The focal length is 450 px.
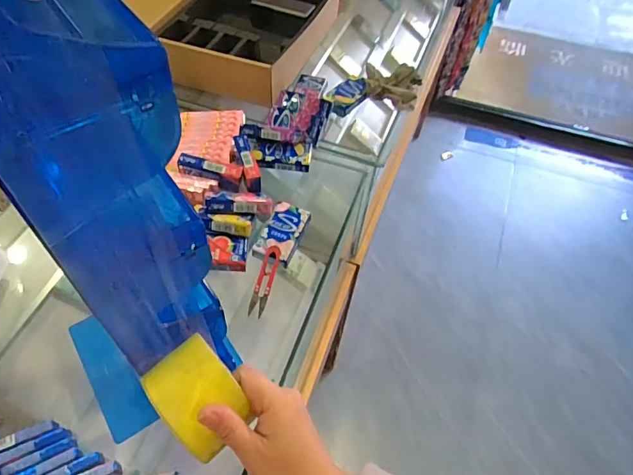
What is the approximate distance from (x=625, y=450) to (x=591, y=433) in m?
0.083

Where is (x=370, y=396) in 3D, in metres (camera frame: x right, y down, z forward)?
(0.152, 0.461, 1.321)

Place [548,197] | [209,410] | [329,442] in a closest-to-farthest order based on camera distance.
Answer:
[209,410] → [329,442] → [548,197]

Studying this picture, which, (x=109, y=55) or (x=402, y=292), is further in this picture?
(x=402, y=292)

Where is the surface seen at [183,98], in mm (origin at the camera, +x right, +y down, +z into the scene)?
(-255, -266, 842)

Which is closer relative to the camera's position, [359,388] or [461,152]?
[359,388]

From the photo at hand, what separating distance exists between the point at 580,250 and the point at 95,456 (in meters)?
1.664

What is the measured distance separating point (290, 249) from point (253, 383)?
269 millimetres

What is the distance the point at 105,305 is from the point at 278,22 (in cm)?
78.1

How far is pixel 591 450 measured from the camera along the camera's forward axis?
128.0cm

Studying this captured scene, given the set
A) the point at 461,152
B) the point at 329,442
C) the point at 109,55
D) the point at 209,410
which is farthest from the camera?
the point at 461,152

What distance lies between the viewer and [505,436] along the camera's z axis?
129.8 cm

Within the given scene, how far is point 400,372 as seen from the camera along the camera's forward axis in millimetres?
1359

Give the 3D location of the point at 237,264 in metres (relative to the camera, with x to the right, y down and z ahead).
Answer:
(-0.104, 0.036, 0.584)

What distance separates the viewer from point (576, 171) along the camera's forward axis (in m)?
1.860

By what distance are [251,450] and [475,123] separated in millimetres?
1959

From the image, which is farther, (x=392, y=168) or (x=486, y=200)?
(x=486, y=200)

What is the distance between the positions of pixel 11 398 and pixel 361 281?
1.160 m

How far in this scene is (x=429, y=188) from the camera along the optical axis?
1936 millimetres

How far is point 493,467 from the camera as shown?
124.6cm

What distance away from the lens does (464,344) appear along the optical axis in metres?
1.509

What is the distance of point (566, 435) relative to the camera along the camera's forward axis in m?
1.306

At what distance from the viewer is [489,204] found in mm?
1809
